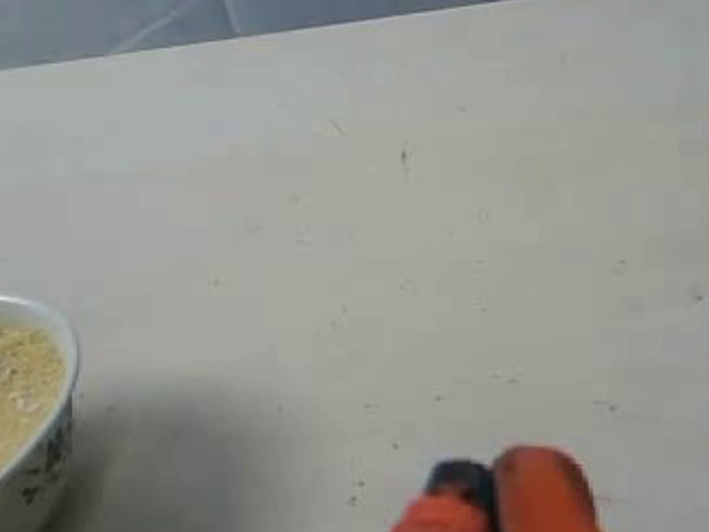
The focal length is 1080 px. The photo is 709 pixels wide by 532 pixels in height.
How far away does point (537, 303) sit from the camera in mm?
417

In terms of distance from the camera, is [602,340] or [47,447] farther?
[602,340]

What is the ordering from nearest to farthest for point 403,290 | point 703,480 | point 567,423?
point 703,480 < point 567,423 < point 403,290

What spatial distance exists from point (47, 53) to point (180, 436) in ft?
1.75

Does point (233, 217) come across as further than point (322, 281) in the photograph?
Yes

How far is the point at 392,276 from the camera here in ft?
1.49

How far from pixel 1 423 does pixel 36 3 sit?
21.30 inches

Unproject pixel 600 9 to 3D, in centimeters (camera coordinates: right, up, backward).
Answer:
(14.5, 15.2, -62.6)

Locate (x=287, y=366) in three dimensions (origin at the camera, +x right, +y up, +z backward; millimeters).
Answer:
(-25, -39, -420)

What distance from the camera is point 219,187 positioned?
54.7 centimetres

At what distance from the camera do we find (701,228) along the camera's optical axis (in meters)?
0.43

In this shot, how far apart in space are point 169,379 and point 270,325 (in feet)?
0.14

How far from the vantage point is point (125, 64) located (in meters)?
0.70

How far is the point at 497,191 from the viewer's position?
0.49m

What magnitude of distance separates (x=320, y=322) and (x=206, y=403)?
0.06 m

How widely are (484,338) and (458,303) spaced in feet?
0.08

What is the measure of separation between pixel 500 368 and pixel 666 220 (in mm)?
110

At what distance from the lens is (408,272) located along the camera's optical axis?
45.2 centimetres

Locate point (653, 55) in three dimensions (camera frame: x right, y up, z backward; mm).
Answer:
(160, 113, -566)

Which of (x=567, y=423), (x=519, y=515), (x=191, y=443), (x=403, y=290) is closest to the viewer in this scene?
(x=519, y=515)

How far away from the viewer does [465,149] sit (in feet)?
1.73

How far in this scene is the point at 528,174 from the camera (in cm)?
49.5
